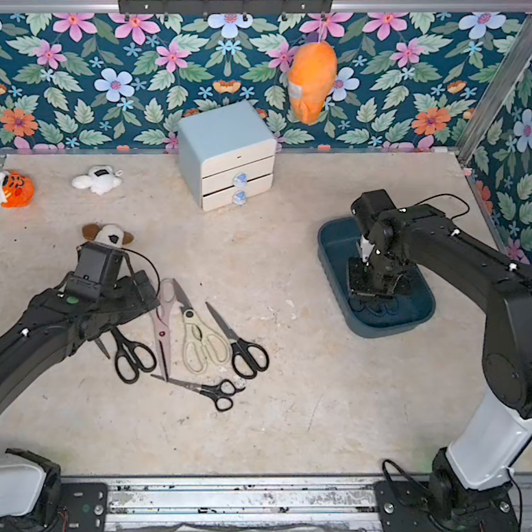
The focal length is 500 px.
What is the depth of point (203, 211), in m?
1.107
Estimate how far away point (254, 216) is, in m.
1.116
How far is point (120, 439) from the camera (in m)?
0.822
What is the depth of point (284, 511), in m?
0.763
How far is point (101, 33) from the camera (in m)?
1.026
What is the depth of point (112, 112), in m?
1.187
